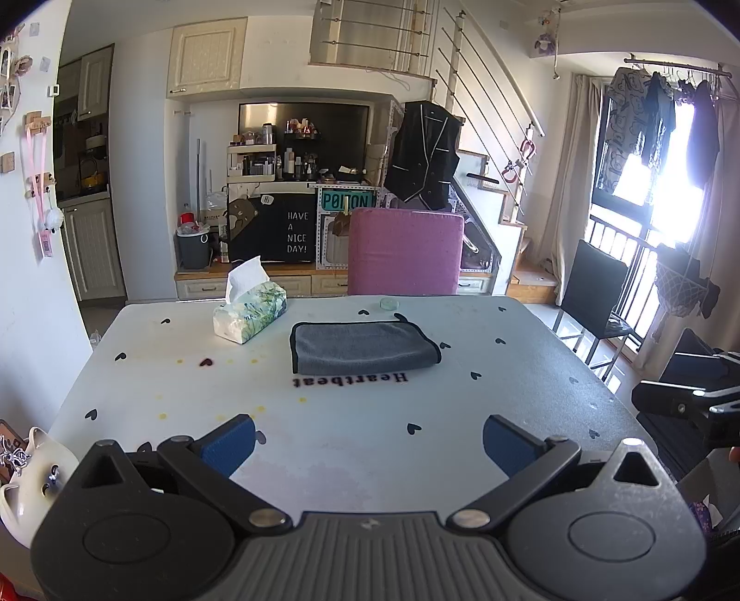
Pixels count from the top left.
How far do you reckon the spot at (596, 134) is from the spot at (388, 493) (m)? about 3.22 metres
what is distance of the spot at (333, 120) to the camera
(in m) about 2.12 metres
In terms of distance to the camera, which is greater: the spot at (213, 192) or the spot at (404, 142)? the spot at (213, 192)
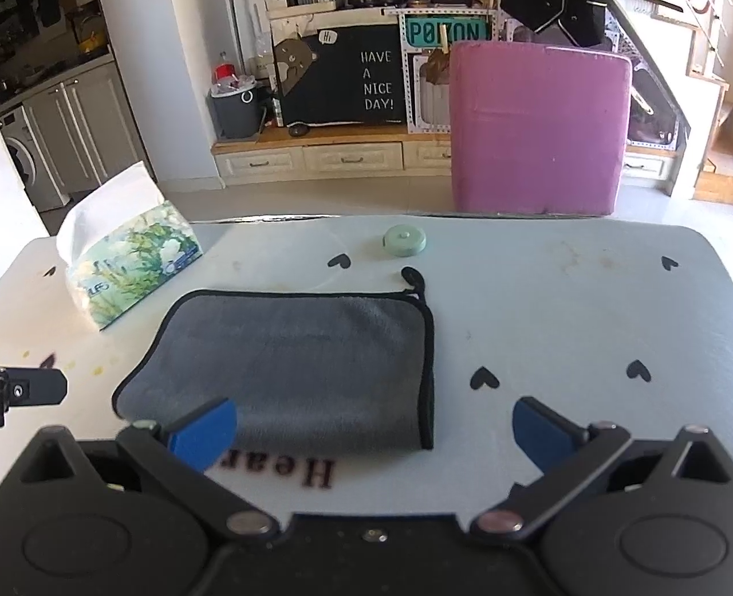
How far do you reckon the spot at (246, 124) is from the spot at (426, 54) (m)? about 0.97 metres
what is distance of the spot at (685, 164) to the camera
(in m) about 1.64 metres
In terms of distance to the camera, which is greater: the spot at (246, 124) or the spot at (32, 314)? the spot at (246, 124)
